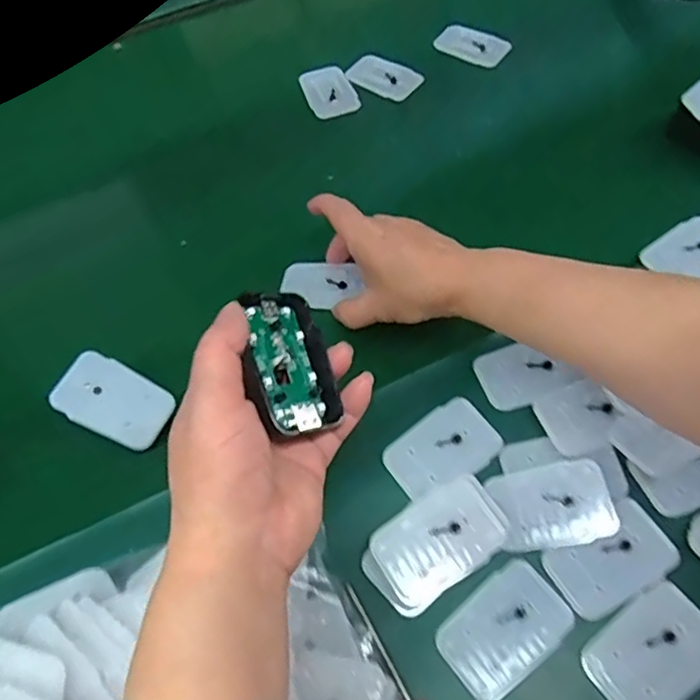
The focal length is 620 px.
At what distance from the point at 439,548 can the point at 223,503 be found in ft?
0.521

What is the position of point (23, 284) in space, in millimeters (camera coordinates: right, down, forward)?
(-409, -82, 778)

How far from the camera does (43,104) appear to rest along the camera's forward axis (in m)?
0.783

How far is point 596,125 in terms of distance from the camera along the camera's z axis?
0.644 meters

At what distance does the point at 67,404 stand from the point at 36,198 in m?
0.517

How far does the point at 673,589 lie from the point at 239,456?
26.1 cm

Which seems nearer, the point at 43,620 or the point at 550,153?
the point at 43,620

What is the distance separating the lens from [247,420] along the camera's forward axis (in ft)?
0.812

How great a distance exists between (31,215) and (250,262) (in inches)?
11.10

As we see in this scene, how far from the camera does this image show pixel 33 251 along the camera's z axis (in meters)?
0.791

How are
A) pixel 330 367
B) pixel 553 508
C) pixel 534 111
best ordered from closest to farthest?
pixel 330 367 → pixel 553 508 → pixel 534 111

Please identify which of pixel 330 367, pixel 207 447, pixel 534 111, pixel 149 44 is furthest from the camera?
pixel 149 44

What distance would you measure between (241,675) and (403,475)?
187 millimetres

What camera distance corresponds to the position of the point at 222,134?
0.842 metres

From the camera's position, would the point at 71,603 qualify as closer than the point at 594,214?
Yes

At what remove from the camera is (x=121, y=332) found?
821 millimetres

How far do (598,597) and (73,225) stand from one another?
2.458ft

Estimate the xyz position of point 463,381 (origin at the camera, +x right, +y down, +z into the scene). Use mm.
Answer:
(76, 21, 415)

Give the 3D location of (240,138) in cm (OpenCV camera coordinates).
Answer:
(-14.8, -28.6, 84.2)

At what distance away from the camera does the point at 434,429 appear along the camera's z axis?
1.313 ft

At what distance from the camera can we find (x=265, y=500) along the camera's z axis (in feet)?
0.798

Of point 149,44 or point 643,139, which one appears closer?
point 643,139

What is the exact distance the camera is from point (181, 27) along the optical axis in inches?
31.52
